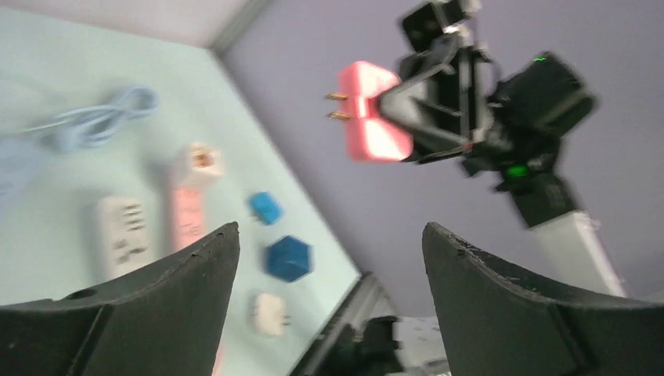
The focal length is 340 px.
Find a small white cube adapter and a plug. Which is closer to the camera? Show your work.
Small white cube adapter: at (196, 171), depth ≈ 50.5 cm
Plug: at (379, 142), depth ≈ 22.7 cm
Comparison: 22.7 < 50.5
Closer to the camera: plug
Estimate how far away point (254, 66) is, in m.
0.888
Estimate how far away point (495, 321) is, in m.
0.082
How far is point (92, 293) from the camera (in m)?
0.075
